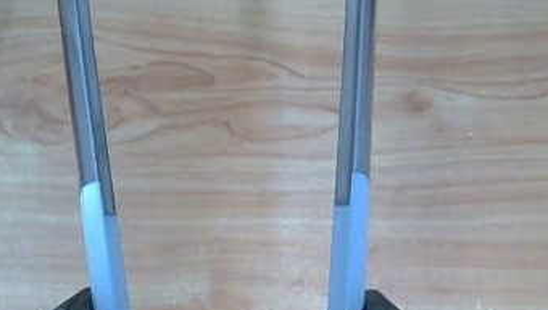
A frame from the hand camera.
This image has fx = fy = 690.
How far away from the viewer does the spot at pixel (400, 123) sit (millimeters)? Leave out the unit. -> 275
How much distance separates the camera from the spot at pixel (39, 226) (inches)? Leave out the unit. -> 10.5
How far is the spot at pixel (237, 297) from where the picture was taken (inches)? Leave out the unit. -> 10.9
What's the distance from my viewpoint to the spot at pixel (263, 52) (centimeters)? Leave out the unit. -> 26.8
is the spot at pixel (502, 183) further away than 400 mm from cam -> No
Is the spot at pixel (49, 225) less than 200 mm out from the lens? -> No
